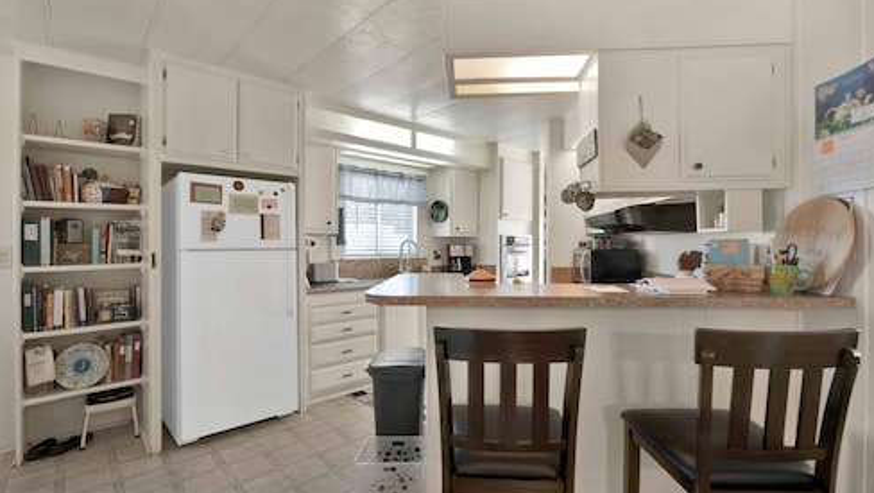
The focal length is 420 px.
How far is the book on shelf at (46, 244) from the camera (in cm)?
246.5
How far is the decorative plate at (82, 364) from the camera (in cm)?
256.4
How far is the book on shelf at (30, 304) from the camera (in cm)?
242.6
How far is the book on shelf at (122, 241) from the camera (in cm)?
273.0
